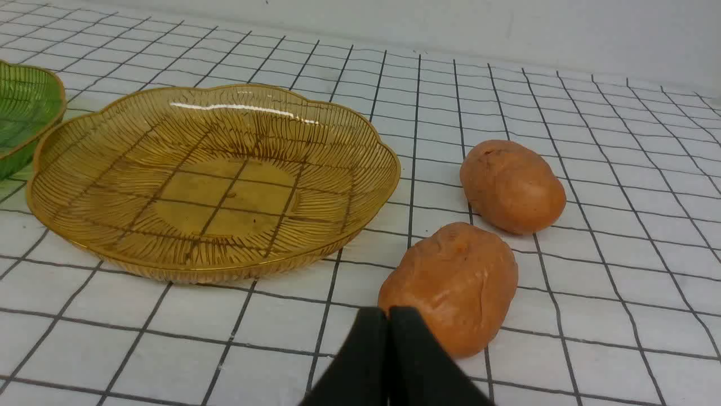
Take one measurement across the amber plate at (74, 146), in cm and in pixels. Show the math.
Actual span: about 24.0 cm
Edges: (26, 191), (400, 177)
Span in the image = sqrt((400 - 26)^2 + (191 - 177)^2) = 374 px
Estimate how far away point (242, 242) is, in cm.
35.3
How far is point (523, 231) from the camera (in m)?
0.376
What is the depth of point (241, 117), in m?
0.465
